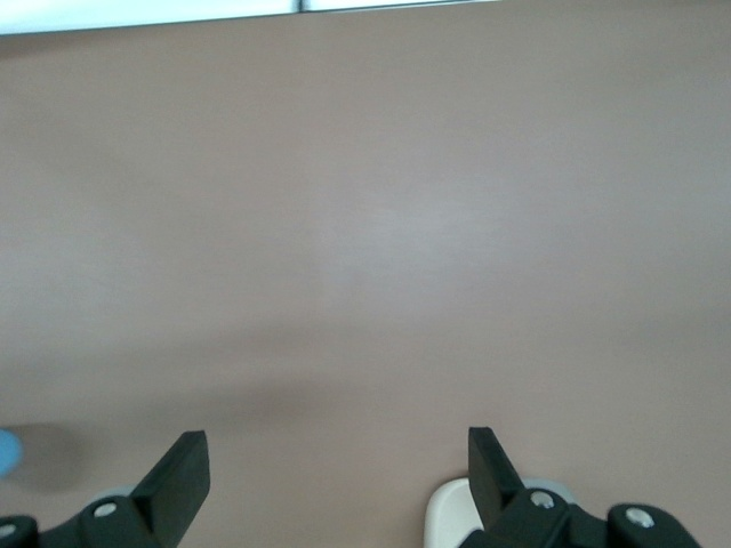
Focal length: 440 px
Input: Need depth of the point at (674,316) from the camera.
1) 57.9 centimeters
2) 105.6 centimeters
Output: 1
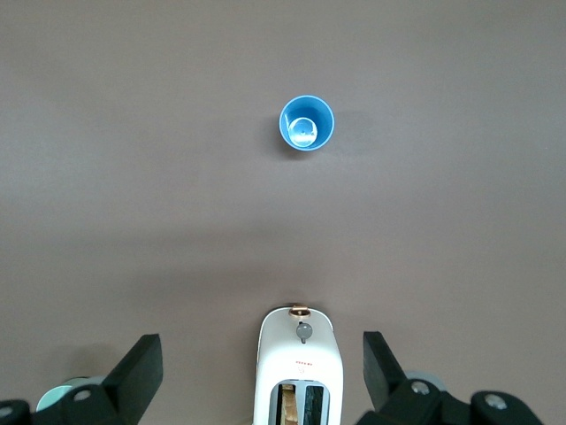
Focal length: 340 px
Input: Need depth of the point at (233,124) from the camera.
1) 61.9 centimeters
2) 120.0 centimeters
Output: 1
